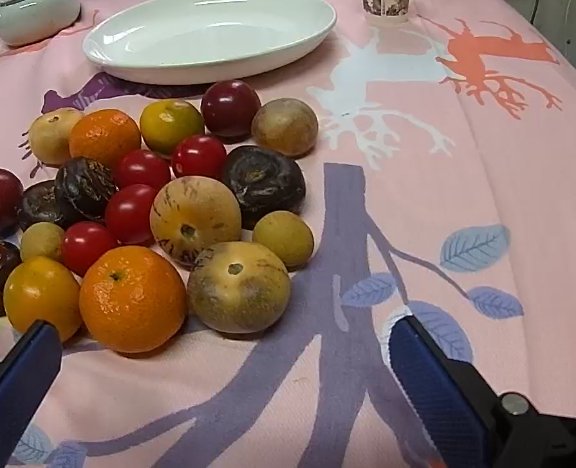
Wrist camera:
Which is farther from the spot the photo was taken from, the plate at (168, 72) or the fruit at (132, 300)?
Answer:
The plate.
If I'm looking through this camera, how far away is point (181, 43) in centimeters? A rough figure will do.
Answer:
37 centimeters.
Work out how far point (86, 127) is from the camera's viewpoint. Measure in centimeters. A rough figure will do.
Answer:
21 centimeters.
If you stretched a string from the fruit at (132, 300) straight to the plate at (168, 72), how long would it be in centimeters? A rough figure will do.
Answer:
20 centimeters.
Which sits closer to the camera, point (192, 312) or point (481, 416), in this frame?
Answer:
Point (481, 416).
